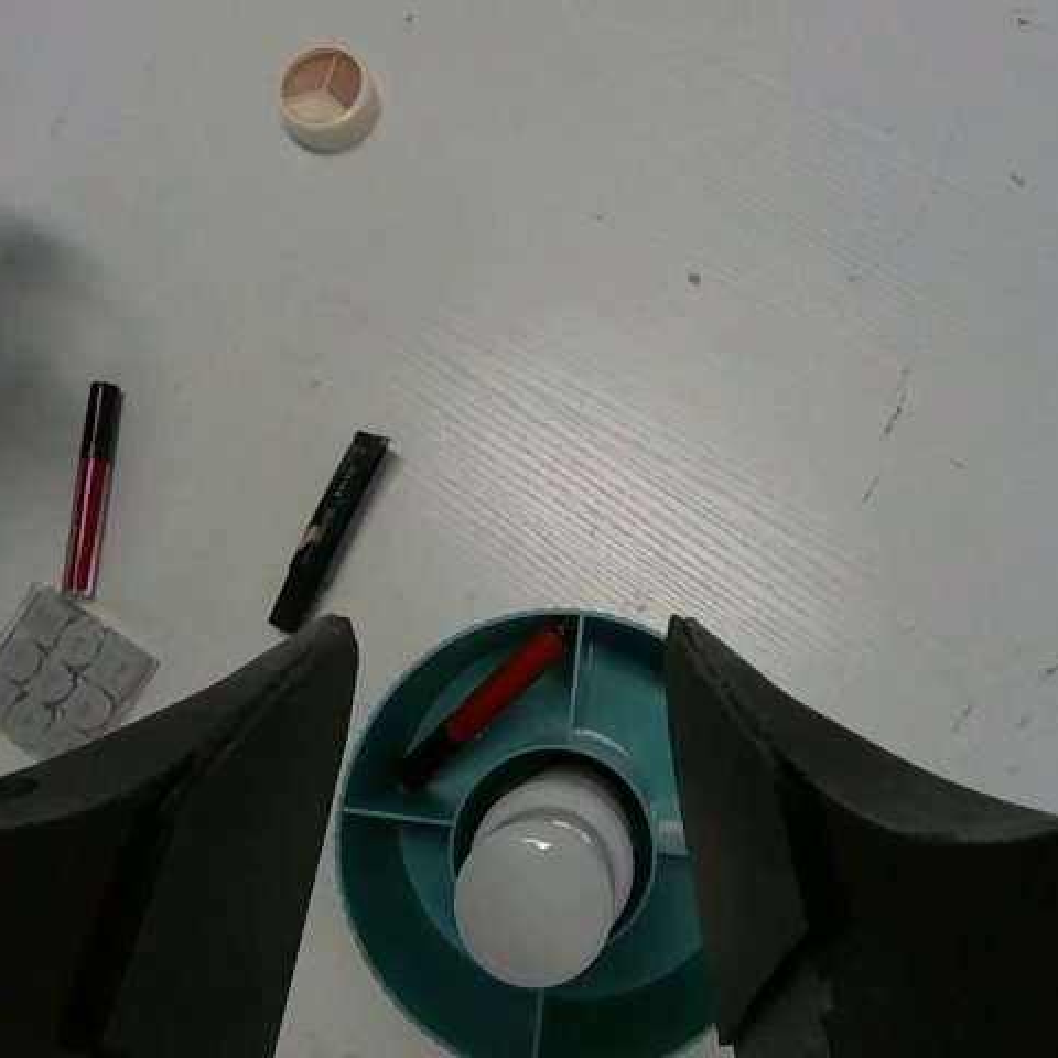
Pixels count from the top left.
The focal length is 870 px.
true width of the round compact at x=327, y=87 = 0.049 m
